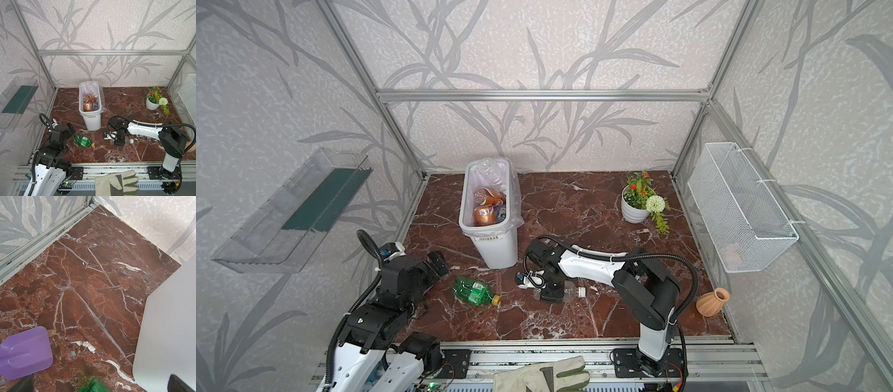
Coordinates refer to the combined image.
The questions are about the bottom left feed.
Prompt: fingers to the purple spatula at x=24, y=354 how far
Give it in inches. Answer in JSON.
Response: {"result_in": 7.9}

